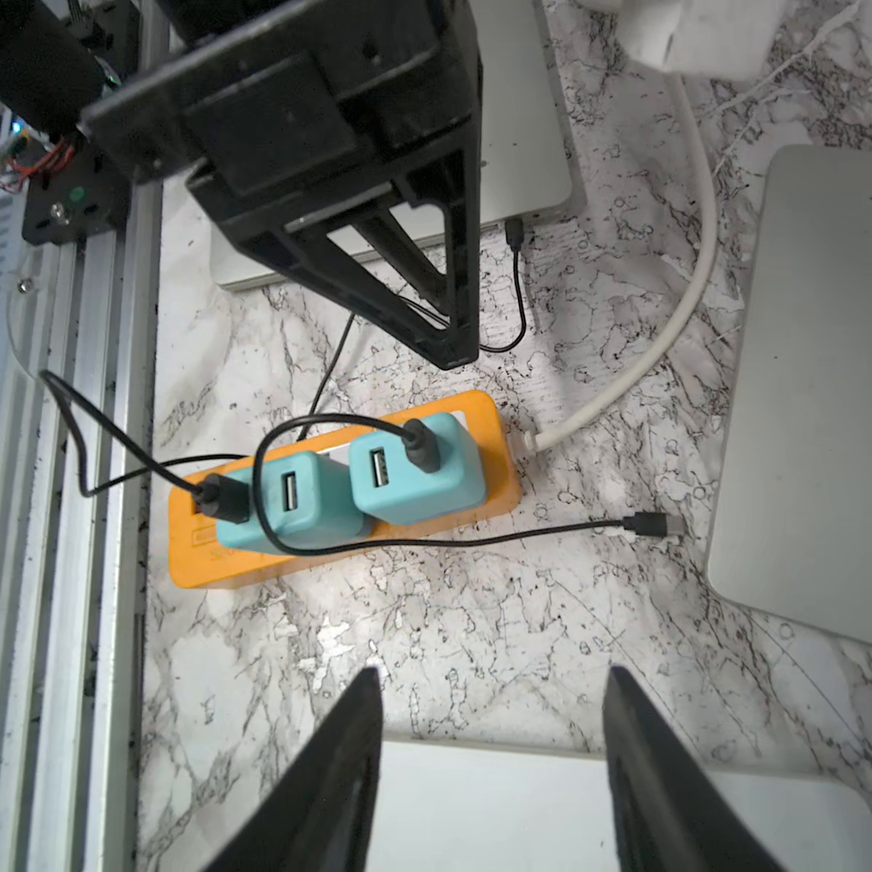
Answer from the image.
1. Fingertips to the connector at (655, 525), what's the distance?
A: 13.9 cm
B: 27.8 cm
A
2. I need to know whether the teal USB charger at (403, 495) is less than 20 cm from the hand's fingertips.
A: No
B: Yes
B
3. Distance the end effector must still advance to draw even with the twin charger at (325, 498)?
A: 13.5 cm
B: 4.5 cm
C: 7.8 cm
C
4. Please estimate how far the orange power strip at (204, 564) lies ahead of the gripper tips along its pointing axis.
A: 10.4 cm
B: 5.1 cm
A
5. what sideways move puts the gripper in line with the orange power strip at (204, 564)?
A: right: 13.0 cm
B: left: 13.0 cm
B
6. So is the twin charger at (325, 498) left of the fingers, or right of them?
A: right
B: left
B
